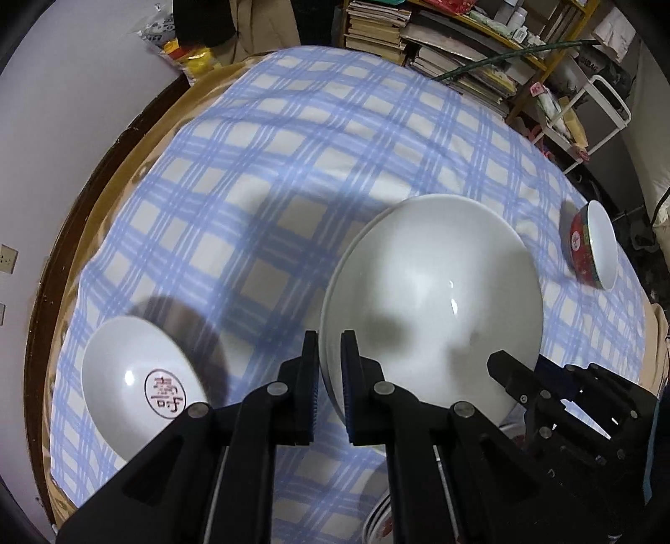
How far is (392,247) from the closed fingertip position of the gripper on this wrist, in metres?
0.06

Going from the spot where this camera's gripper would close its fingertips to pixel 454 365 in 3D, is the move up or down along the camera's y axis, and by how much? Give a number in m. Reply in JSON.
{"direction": "down", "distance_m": 0.028}

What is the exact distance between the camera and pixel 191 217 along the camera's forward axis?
0.19 meters

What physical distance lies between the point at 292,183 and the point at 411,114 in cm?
16.1

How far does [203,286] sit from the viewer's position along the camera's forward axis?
0.586 ft

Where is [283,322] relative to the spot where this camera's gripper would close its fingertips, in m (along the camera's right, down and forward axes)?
(-0.033, 0.000, 0.045)

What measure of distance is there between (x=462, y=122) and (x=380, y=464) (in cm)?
35.9

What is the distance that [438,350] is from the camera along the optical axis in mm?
155

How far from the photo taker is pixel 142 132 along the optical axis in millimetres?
692

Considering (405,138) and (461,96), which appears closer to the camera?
(405,138)

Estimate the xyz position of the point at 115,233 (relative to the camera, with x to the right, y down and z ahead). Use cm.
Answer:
(-22.0, -4.0, 19.2)

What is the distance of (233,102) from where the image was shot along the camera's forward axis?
239mm

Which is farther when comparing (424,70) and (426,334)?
(424,70)

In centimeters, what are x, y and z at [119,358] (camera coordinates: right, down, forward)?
(-16.4, 6.7, 14.1)

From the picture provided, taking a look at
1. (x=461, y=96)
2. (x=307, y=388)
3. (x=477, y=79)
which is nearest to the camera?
(x=307, y=388)

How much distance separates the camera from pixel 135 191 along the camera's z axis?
0.20 meters

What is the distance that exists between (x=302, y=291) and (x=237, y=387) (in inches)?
3.38

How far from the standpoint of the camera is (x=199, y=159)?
21.1 centimetres

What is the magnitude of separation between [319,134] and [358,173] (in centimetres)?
5.6

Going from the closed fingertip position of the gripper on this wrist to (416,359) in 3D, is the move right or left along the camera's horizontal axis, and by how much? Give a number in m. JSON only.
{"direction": "right", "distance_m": 0.055}

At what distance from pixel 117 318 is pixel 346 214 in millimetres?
181

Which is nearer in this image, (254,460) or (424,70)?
(254,460)

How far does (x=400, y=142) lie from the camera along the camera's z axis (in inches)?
8.73

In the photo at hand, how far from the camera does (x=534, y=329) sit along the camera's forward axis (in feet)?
0.39

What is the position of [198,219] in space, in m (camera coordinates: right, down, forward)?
(-0.111, -0.044, 0.192)

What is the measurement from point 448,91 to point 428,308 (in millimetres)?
304

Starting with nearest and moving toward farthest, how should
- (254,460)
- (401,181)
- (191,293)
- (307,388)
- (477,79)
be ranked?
(254,460)
(307,388)
(191,293)
(401,181)
(477,79)
